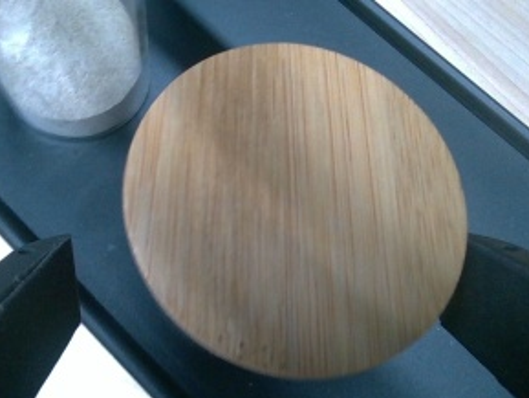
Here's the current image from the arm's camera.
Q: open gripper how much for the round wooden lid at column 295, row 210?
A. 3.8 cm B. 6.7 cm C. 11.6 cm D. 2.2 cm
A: B
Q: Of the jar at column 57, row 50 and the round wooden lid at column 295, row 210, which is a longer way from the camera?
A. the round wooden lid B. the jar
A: B
